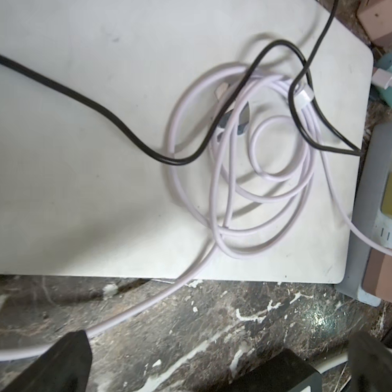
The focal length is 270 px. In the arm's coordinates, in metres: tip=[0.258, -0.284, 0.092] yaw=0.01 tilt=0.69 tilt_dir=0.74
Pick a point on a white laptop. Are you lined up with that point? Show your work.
White laptop: at (86, 122)
Where the gripper would land if lowered straight down: (146, 278)
Error right in the picture ≈ -0.034 m
Error up in the picture ≈ 0.084 m
Picture right, in the arm's axes = (cos(yaw), sin(yaw)) = (cos(0.01), sin(0.01)) = (1.000, 0.010)
Picture up, in the arm's axes = (-sin(yaw), cos(yaw)) = (-0.010, 1.000)
Move = error right * picture right + error up * picture up = -0.034 * (1.000, 0.010) + 0.084 * (-0.010, 1.000) = (-0.035, 0.084) m
Goal = tip + move = (0.258, -0.284) + (-0.035, 0.084) = (0.223, -0.200) m
Distance to move = sqrt((-0.035)^2 + 0.084^2) = 0.091 m
Lined up (within 0.02 m)? 0.091 >= 0.02, so no
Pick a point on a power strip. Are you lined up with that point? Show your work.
Power strip: at (381, 152)
Where the gripper would land if lowered straight down: (146, 278)
Error right in the picture ≈ 0.236 m
Error up in the picture ≈ 0.087 m
Picture right, in the arm's axes = (cos(yaw), sin(yaw)) = (cos(0.01), sin(0.01)) = (1.000, 0.010)
Picture up, in the arm's axes = (-sin(yaw), cos(yaw)) = (-0.010, 1.000)
Move = error right * picture right + error up * picture up = 0.236 * (1.000, 0.010) + 0.087 * (-0.010, 1.000) = (0.235, 0.089) m
Goal = tip + move = (0.258, -0.284) + (0.235, 0.089) = (0.493, -0.195) m
Distance to move = sqrt(0.235^2 + 0.089^2) = 0.251 m
Lined up (within 0.02 m)? 0.251 >= 0.02, so no
